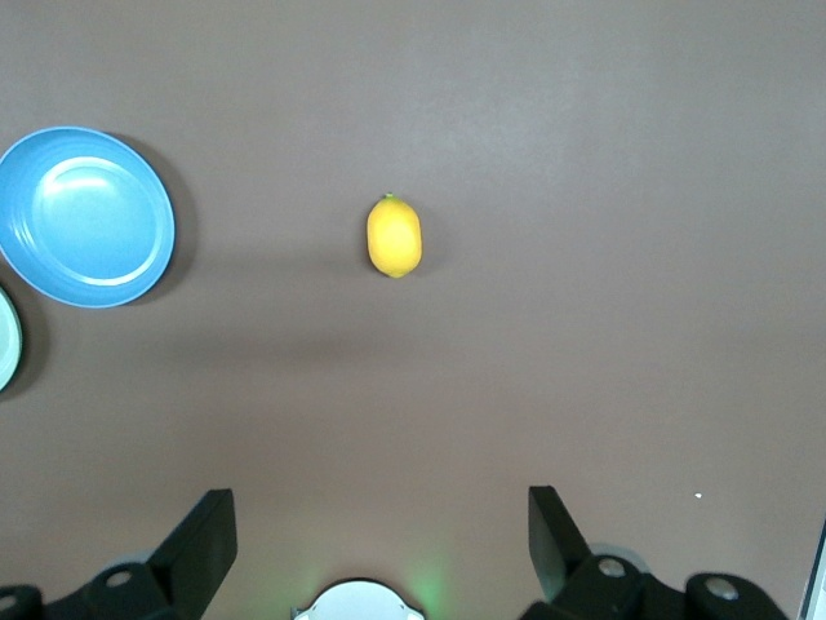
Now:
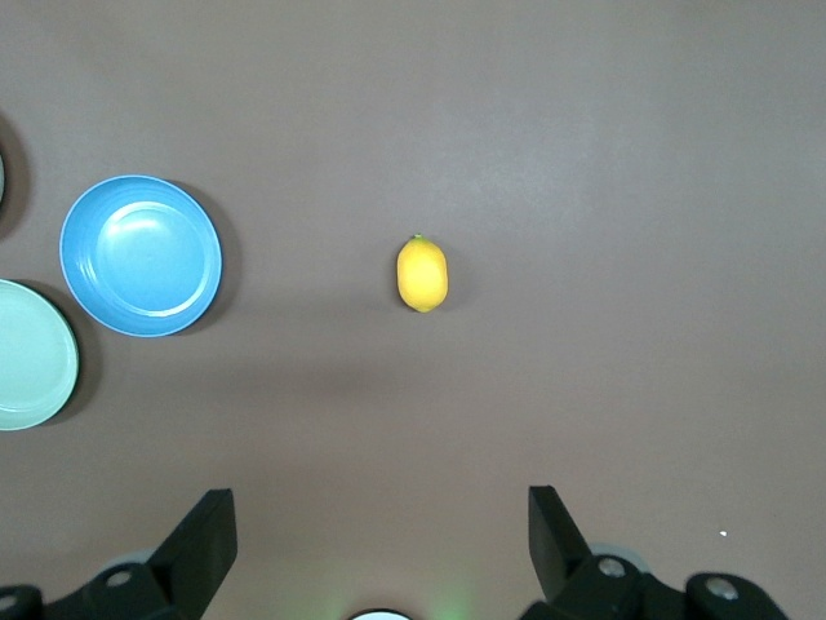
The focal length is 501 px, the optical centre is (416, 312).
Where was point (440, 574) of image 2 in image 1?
[417, 542]
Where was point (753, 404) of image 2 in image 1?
[733, 368]
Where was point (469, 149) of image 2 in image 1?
[444, 98]
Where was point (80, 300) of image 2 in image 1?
[17, 268]
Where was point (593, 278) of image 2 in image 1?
[575, 239]
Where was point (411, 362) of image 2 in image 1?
[384, 330]
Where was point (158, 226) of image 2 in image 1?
[100, 185]
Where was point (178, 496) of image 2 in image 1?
[142, 473]
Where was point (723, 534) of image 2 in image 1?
[698, 496]
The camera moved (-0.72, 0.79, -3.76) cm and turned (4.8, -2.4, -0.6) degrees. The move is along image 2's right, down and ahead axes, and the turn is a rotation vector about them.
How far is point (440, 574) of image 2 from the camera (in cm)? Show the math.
In image 1: (417, 542)
Lens distortion: small
Corrected for the turn = (417, 542) rotated by (-4.8, 2.4, 0.6) degrees = (436, 595)
Shift in y = 595 - 574 = 21 px
Pixels from centre = 595 - 312 = 283 px
Depth = (focal length × move down - pixels from centre × move ahead) / shift = (501 × 0.79 - 283 × (-3.76)) / 21 = (395.79 - (-1064.08)) / 21 = 1459.87 / 21 = 69.5 cm
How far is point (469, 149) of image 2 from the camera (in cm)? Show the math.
In image 1: (444, 98)
Lens distortion: small
Corrected for the turn = (444, 98) rotated by (-4.8, 2.4, 0.6) degrees = (466, 146)
Shift in x = 466 - 469 = -3 px, too small to triangulate
Depth by eye ≈ 60.6 cm
